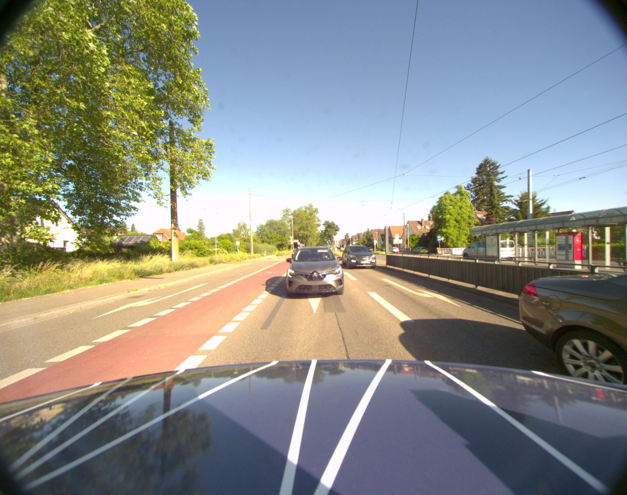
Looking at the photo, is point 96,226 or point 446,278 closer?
point 446,278

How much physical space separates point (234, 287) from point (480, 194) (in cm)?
8064

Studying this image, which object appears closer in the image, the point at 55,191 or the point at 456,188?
the point at 55,191

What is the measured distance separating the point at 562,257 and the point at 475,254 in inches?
392

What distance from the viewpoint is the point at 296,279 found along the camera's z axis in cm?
627

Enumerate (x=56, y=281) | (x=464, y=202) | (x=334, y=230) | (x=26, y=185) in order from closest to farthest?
(x=26, y=185)
(x=56, y=281)
(x=464, y=202)
(x=334, y=230)

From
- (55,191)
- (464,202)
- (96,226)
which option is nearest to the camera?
(55,191)

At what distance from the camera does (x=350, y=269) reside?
1603 centimetres

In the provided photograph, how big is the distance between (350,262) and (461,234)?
34.9 meters

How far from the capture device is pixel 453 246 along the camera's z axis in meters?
39.4

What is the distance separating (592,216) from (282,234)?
187ft

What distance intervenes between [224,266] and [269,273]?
679cm

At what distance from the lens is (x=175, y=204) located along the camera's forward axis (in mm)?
16678

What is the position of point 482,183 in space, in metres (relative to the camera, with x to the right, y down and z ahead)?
(54.20, -21.45, 71.25)

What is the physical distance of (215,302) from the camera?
7.15 m

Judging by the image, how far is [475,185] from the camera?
71.1 metres

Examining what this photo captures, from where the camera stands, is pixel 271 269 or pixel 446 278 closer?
pixel 446 278

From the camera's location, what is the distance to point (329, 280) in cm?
642

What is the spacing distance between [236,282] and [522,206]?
58.9 m

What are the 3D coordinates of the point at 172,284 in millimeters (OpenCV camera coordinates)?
(-6722, 1641, 10429)

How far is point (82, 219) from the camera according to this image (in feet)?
43.7

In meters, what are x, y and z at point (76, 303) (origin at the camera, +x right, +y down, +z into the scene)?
(-7.46, 1.68, 6.91)

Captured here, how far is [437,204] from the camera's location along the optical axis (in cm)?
4152
